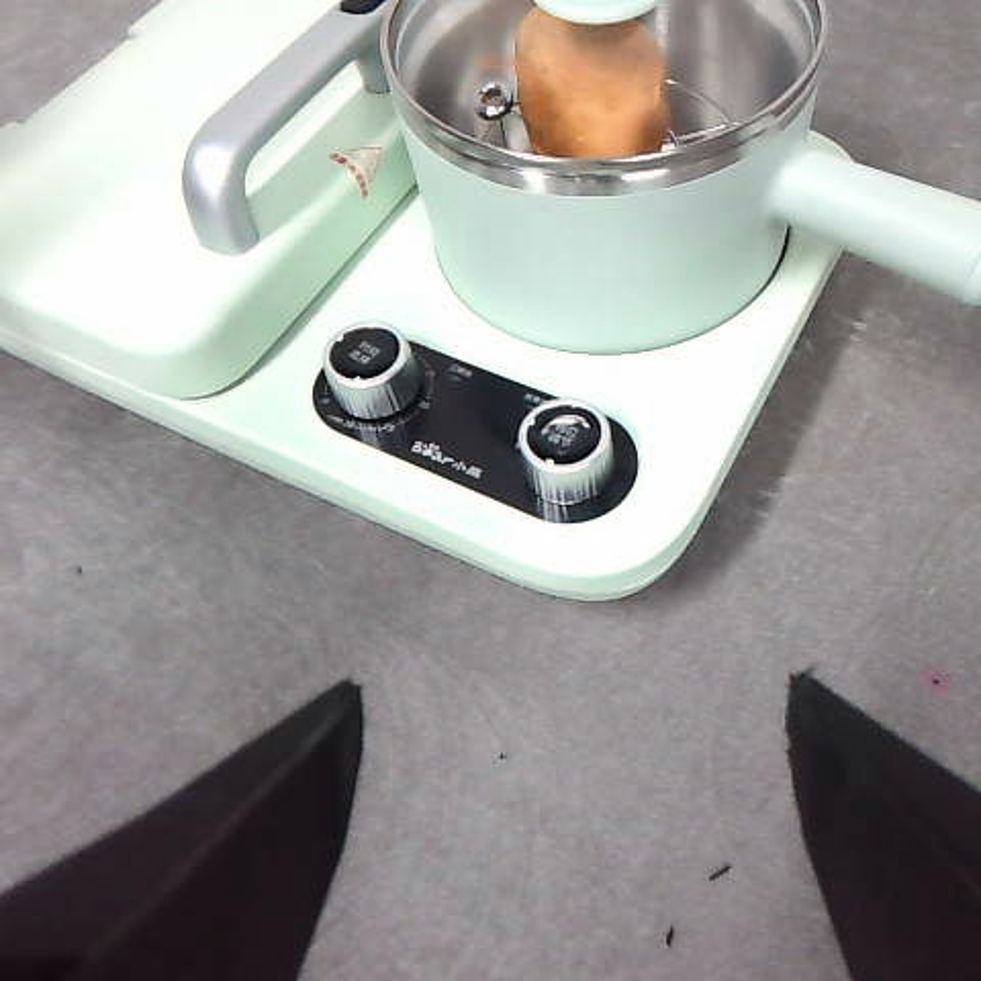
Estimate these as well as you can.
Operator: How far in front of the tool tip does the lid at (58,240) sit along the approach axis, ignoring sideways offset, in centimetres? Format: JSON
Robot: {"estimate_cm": 27.9}
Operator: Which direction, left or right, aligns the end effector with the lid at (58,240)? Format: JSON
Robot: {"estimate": "left"}
